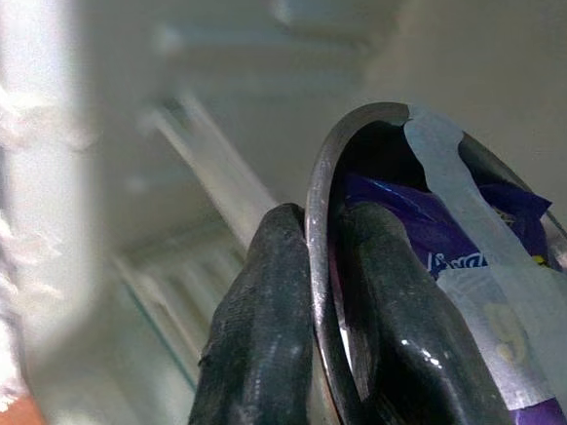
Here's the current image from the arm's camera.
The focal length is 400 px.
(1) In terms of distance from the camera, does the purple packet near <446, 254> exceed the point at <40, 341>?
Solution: no
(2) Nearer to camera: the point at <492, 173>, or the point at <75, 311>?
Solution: the point at <492, 173>
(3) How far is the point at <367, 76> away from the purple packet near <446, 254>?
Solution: 31.5 centimetres
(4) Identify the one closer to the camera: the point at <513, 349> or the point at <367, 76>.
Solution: the point at <513, 349>
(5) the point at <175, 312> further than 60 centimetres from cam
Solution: no
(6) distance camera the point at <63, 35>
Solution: 18.7 centimetres
